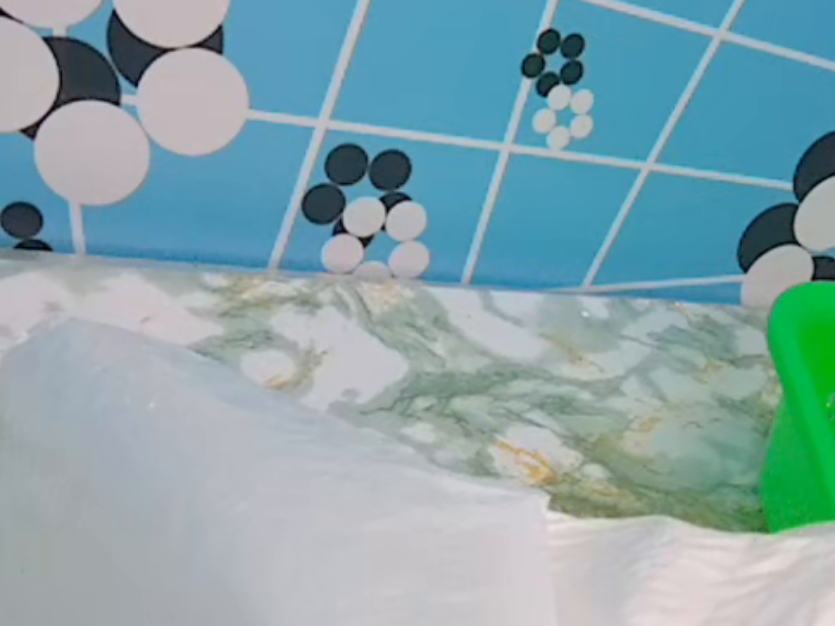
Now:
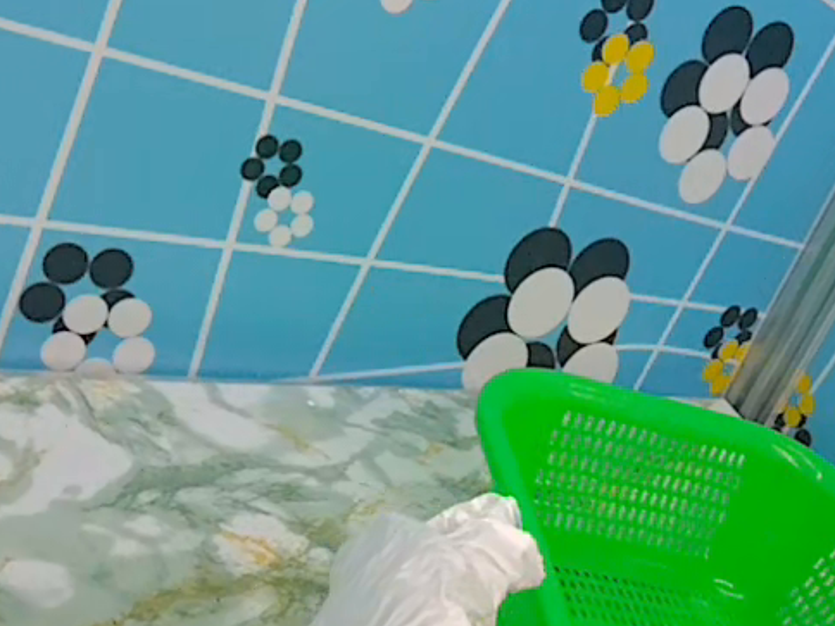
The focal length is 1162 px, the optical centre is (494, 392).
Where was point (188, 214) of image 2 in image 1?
[466, 114]
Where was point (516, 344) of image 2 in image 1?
[802, 256]
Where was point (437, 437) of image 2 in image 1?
[715, 353]
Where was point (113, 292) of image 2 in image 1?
[390, 194]
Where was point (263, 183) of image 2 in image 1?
[543, 81]
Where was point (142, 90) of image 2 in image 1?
out of view
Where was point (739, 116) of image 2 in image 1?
out of view
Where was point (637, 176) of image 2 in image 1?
out of view
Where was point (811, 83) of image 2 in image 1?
out of view
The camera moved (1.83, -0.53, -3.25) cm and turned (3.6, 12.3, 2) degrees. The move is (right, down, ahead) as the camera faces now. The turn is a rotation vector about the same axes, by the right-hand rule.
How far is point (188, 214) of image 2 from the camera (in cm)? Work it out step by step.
Match in image 1: (466, 114)
Lens distortion: small, but non-square pixels can throw off triangulation
Depth: about 66.3 cm
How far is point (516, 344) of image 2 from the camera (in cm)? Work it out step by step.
Match in image 1: (802, 256)
Lens distortion: small, but non-square pixels can throw off triangulation
Depth: about 85.0 cm
